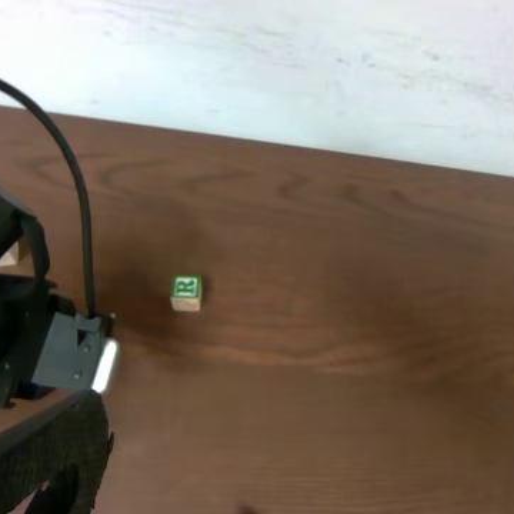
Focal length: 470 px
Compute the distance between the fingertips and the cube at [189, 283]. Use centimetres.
Around 45 centimeters to the cube at [189, 283].
